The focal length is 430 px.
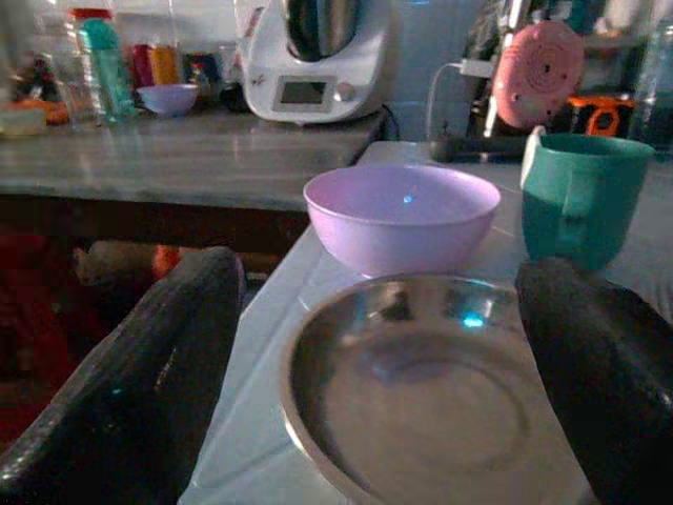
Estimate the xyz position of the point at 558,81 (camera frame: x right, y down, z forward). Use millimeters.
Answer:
(340, -255, 648)

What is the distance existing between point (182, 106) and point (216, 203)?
0.623m

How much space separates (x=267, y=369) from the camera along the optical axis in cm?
23.6

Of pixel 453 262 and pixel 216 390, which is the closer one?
pixel 216 390

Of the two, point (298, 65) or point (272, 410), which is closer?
point (272, 410)

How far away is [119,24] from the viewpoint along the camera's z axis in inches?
46.35

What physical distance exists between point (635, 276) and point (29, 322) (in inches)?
42.73

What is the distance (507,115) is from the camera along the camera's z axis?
2.183 ft

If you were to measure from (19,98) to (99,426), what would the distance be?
136.2 cm

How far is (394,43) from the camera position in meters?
0.924

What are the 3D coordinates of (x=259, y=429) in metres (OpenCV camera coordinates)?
(-0.037, 0.085, 0.198)

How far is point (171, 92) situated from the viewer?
1.006m

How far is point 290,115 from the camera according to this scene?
0.840m

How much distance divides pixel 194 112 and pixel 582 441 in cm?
113.7

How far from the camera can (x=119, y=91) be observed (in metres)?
0.953

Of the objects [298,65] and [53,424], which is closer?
[53,424]

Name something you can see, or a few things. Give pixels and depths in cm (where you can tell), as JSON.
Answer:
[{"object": "plate", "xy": [422, 405], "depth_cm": 20.4}, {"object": "bowl", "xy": [402, 217]}]

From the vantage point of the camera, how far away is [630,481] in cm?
6.4
